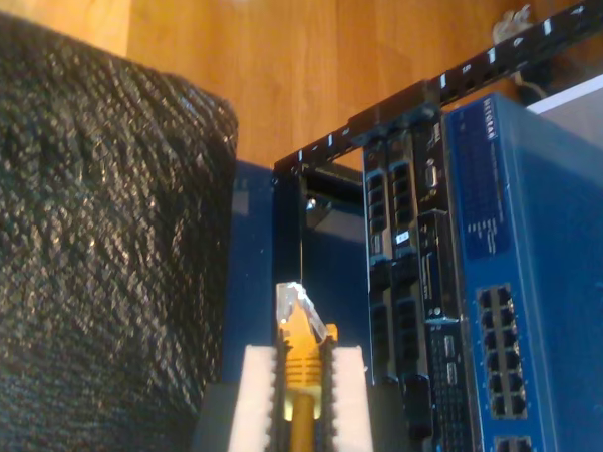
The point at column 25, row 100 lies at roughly 43 centimetres from the camera.
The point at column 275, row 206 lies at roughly 64 centimetres from the camera.
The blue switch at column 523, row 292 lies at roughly 41 centimetres from the camera.
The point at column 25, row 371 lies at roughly 40 centimetres from the camera.
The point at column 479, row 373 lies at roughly 41 centimetres from the camera.
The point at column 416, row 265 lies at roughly 46 centimetres from the camera.
